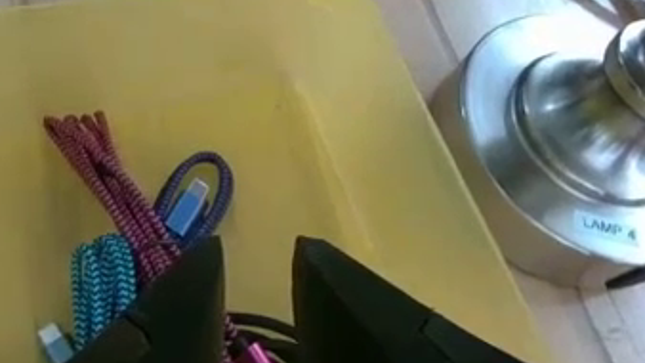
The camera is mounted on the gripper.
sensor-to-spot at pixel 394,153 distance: 9.9 inches
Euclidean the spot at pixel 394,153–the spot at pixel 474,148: 1.7 inches
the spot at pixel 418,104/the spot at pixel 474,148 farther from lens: the spot at pixel 474,148
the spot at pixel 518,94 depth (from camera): 11.3 inches
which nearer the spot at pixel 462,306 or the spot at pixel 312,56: the spot at pixel 462,306
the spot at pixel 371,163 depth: 10.6 inches
